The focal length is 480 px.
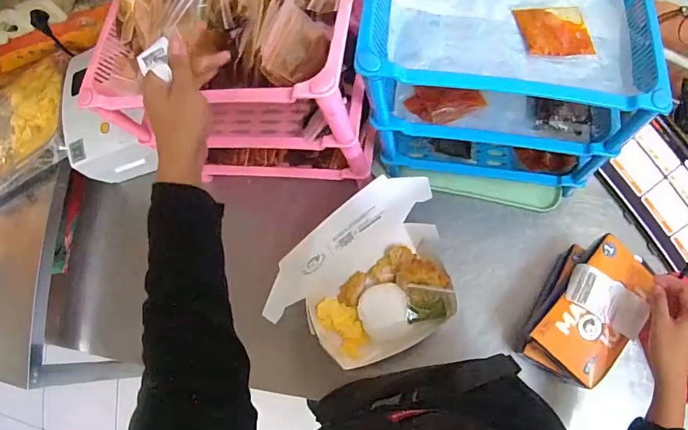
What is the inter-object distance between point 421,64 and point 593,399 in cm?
54.2

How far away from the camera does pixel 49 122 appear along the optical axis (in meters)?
0.757

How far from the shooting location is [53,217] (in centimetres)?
76.3

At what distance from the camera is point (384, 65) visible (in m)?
0.430

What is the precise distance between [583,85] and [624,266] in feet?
0.829

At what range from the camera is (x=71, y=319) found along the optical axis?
78.7cm

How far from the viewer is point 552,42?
0.457 metres

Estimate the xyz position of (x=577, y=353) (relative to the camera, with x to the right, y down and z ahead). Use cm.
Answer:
(29.1, 16.2, 52.7)

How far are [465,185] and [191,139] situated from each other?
434 mm

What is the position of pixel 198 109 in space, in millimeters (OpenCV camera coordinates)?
(-131, -100, 416)

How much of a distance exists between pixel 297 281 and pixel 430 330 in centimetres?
20.9

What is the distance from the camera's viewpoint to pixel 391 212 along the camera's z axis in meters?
0.660

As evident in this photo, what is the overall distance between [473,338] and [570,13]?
0.469m

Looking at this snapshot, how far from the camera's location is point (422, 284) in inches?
25.42

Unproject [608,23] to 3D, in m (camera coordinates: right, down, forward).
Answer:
(0.288, -0.236, 0.456)

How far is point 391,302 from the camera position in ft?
2.140

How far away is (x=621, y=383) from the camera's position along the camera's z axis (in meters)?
0.626

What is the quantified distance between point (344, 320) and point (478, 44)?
16.96 inches
